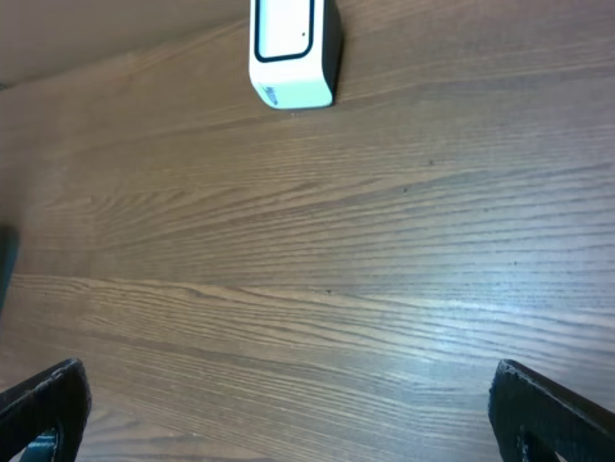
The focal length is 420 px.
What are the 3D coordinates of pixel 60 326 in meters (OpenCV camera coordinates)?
(-0.352, 0.136, 0.573)

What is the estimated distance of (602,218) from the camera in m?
0.340

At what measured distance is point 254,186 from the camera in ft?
1.610

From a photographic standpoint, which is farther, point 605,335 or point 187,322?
point 187,322

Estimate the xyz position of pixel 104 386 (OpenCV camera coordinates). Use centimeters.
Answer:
(-25.8, 19.8, 51.4)

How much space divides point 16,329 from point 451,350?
2.063 ft

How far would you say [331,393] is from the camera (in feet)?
1.298

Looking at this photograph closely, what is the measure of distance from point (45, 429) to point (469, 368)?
0.341 m

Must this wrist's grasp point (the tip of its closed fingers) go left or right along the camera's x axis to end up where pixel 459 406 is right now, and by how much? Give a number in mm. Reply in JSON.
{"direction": "right", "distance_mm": 130}

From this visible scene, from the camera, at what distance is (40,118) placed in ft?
2.404

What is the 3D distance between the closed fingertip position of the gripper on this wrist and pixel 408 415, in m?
0.310

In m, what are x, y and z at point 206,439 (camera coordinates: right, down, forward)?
(-0.108, 0.222, 0.438)

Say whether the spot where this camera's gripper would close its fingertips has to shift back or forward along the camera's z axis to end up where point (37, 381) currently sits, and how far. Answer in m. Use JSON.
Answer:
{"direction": "back", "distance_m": 0.018}

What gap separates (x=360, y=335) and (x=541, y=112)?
0.260 metres

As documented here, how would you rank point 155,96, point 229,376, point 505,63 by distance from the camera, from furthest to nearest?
point 155,96 → point 229,376 → point 505,63

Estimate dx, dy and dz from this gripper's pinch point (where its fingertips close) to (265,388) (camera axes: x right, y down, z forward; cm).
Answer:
(-3.8, 12.6, 32.9)

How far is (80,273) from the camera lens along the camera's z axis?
1.914ft

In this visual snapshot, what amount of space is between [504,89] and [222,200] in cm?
32.4

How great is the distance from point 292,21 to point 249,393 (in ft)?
1.277

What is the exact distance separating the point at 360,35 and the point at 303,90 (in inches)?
3.99

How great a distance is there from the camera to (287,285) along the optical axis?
442mm

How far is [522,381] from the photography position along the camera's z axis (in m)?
0.084

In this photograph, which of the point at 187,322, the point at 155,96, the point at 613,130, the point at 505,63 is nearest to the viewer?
the point at 613,130

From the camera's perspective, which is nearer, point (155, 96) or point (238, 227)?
point (238, 227)

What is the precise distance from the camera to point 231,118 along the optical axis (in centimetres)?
53.3

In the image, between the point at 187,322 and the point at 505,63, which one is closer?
the point at 505,63

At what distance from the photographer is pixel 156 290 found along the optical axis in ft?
1.691
